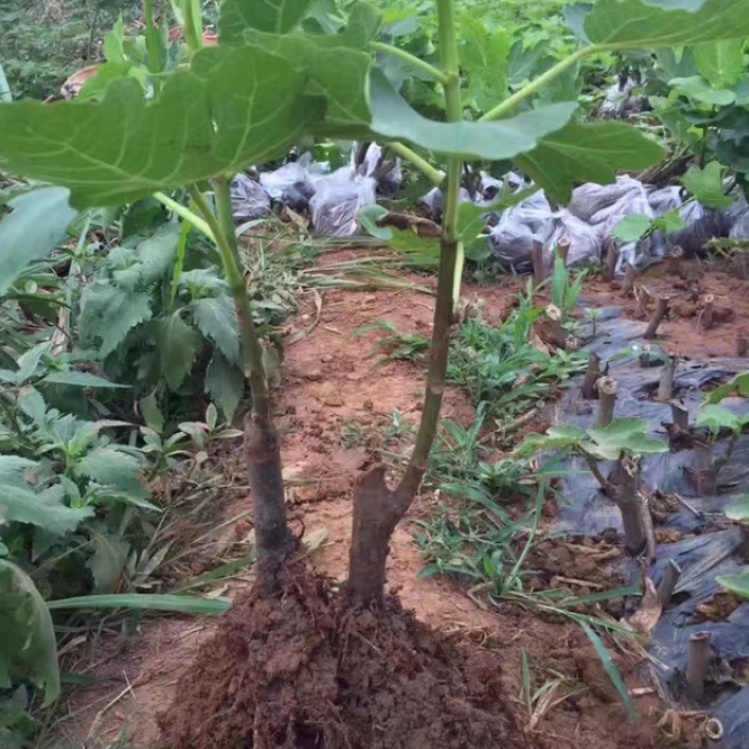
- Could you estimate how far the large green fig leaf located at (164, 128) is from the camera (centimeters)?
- It's 63.1 cm away.
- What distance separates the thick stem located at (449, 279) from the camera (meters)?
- Somewhere near 0.740 m.
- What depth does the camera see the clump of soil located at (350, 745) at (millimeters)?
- The clump of soil located at (350, 745) sits about 814 mm away.
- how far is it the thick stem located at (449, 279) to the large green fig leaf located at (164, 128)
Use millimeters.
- Roughly 201 mm in a straight line.
